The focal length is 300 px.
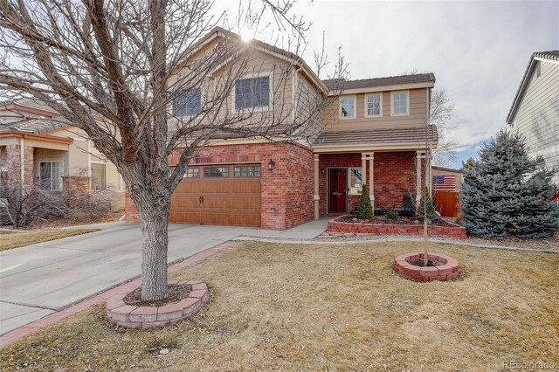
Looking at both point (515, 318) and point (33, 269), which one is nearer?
point (515, 318)

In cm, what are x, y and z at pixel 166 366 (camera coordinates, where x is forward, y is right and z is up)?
(276, -104, -165)

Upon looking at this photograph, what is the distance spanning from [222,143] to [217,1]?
6721mm

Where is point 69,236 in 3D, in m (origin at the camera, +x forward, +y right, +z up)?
(9.04, -6.31, -1.51)

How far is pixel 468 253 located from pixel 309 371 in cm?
506

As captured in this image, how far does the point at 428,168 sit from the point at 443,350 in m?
8.20

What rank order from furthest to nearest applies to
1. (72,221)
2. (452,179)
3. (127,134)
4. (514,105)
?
1. (452,179)
2. (514,105)
3. (72,221)
4. (127,134)

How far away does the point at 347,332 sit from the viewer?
3.27 meters

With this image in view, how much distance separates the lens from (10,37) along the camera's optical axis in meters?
2.83

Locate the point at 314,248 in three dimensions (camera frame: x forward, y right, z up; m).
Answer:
(7.01, 0.80, -1.45)

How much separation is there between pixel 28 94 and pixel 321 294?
14.0 ft

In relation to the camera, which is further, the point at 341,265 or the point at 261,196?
the point at 261,196

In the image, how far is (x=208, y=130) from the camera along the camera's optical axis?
4406 mm

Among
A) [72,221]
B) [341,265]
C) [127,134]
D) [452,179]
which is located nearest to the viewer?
[127,134]

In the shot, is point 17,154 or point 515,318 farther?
point 17,154

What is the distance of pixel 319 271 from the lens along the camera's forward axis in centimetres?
533

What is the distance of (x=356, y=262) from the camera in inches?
226

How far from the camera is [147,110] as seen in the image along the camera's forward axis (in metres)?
2.91

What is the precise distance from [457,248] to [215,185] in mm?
7483

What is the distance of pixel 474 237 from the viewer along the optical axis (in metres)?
7.96

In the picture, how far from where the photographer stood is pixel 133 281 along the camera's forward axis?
499cm

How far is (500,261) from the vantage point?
5641mm

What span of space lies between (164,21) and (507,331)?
5038 mm
